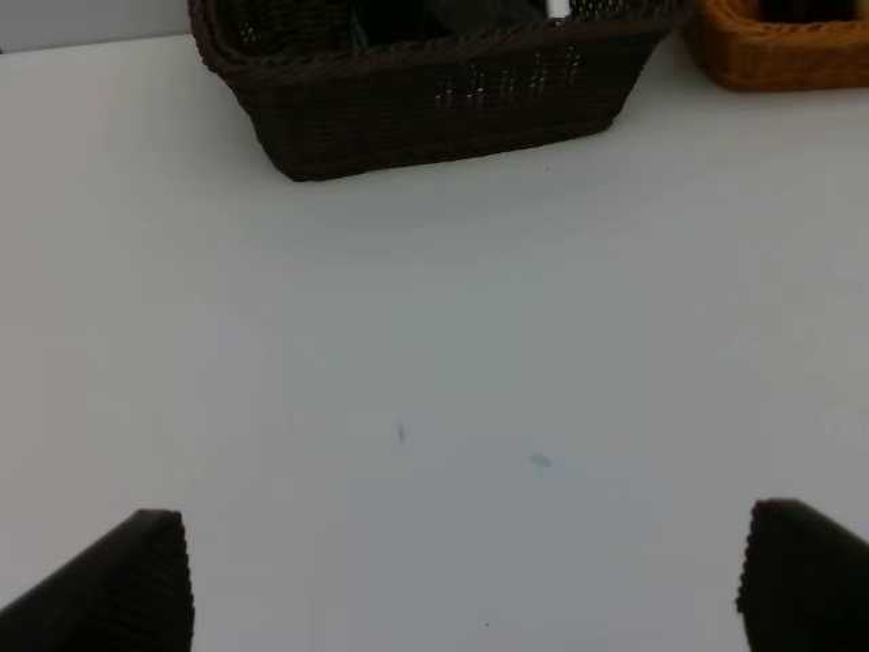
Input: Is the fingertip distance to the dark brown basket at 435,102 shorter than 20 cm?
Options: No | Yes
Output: No
